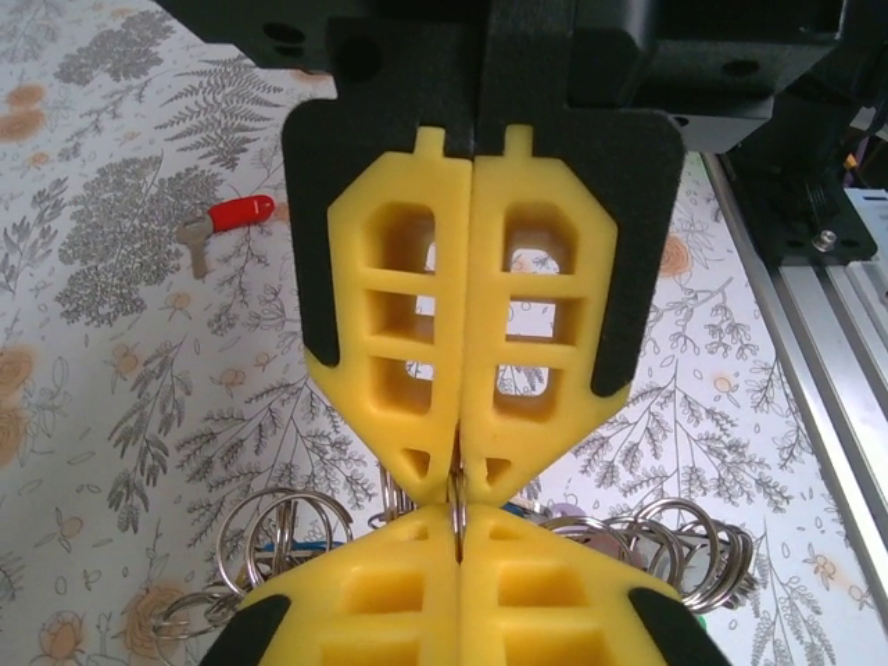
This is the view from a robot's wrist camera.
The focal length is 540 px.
The vertical direction in the picture that takes the aluminium rail @ (x=826, y=319) to the keys @ (x=225, y=219) is up.
To bring the aluminium rail @ (x=826, y=319) to the horizontal middle of the image, push it to the left.
To bring the keys @ (x=225, y=219) to the horizontal middle of the image, push it to the right.
